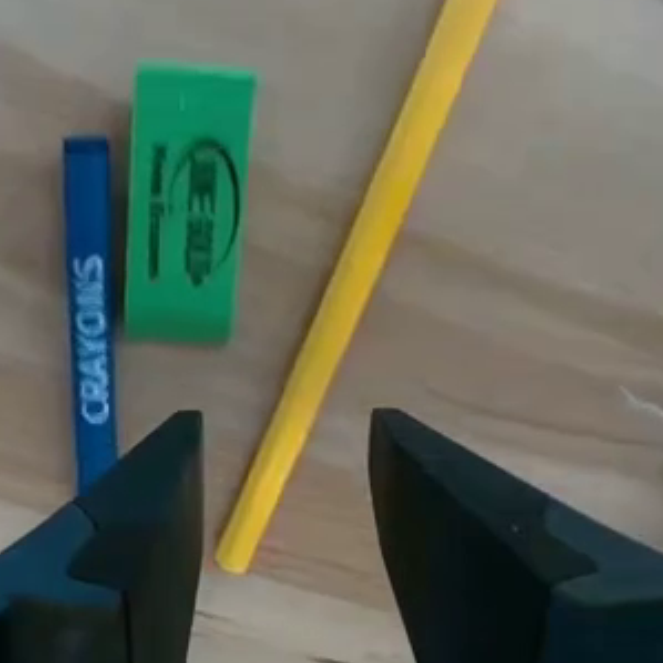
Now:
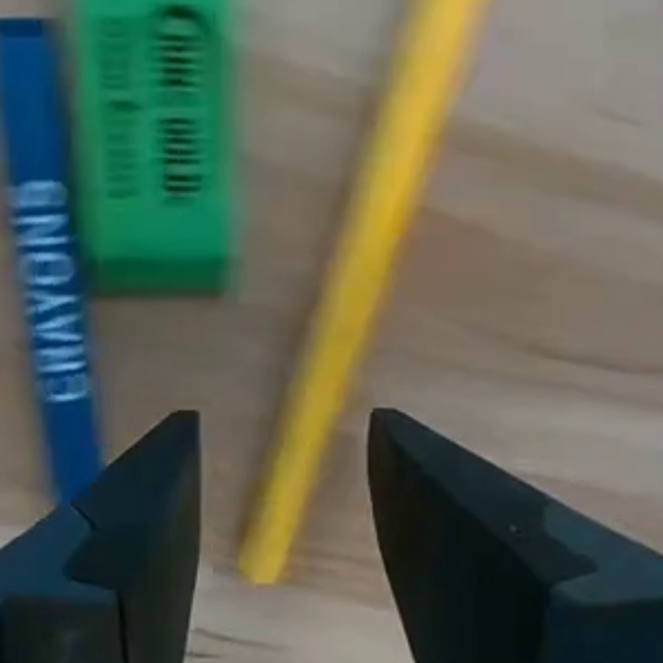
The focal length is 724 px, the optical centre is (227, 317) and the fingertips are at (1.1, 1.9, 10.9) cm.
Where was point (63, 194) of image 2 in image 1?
[108, 269]
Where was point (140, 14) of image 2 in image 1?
[180, 143]
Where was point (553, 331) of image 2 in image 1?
[477, 391]
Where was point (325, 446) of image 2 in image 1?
[293, 466]
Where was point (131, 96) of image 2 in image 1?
[166, 201]
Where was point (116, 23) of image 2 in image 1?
[160, 147]
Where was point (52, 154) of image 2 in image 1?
[103, 239]
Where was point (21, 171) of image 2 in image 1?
[76, 250]
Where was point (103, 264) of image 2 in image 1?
[129, 322]
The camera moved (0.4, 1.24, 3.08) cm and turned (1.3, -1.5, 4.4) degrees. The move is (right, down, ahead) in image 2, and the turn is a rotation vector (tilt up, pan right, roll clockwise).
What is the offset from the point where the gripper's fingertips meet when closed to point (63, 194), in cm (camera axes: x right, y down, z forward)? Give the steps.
Match in image 1: (108, 269)
Lens distortion: small
With the camera's turn undone = (108, 269) rotated by (-1.3, 1.5, -4.4) degrees = (125, 294)
Disparity in y = 294 − 194 = 100 px
Pixels from centre = 294 − 317 = -23 px
Depth = (focal length × move down − pixels from centre × move ahead) / disparity = (724 × 1.24 − (-23) × 3.08) / 100 = (897.76 − (-70.84)) / 100 = 968.6 / 100 = 9.7 cm
Right of the camera = (x − centre x) × depth / focal length = (63 − 227) × 9.7 / 724 = -2.2 cm
Down from the camera = (y − centre y) × depth / focal length = (194 − 317) × 9.7 / 724 = -1.6 cm
From the fingertips = (right, down, depth) − fingertips = (-2.2, -1.6, 9.7) − (1.1, 1.9, 10.9) = (-3.3, -3.5, -1.2) cm
Between the fingers? no
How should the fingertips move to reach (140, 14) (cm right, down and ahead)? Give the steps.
Match in image 1: (180, 143)
Lens distortion: small
With the camera's turn undone = (180, 143) rotated by (-1.3, 1.5, -4.4) degrees = (187, 164)
Disparity in y = 164 − 14 = 150 px
Pixels from centre = 164 − 317 = -153 px
Depth = (focal length × move down − pixels from centre × move ahead) / disparity = (724 × 1.24 − (-153) × 3.08) / 150 = (897.76 − (-471.24)) / 150 = 1369 / 150 = 9.1 cm
Right of the camera = (x − centre x) × depth / focal length = (140 − 227) × 9.1 / 724 = -1.1 cm
Down from the camera = (y − centre y) × depth / focal length = (14 − 317) × 9.1 / 724 = -3.8 cm
From the fingertips = (right, down, depth) − fingertips = (-1.1, -3.8, 9.1) − (1.1, 1.9, 10.9) = (-2.2, -5.7, -1.8) cm
Between the fingers? no
